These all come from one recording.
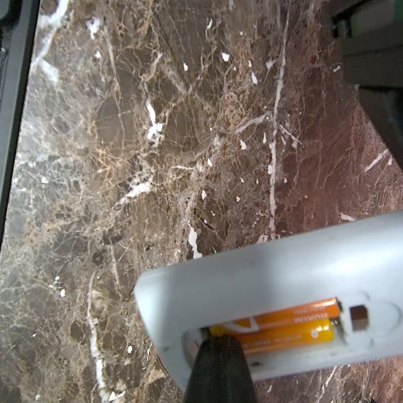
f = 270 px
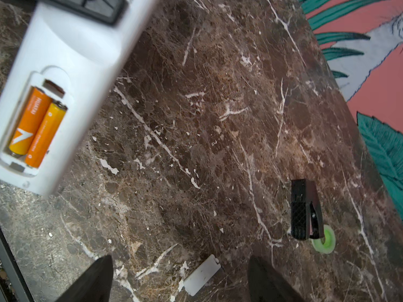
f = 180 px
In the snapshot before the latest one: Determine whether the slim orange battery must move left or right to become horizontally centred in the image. Left.
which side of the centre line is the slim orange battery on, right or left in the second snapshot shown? Left.
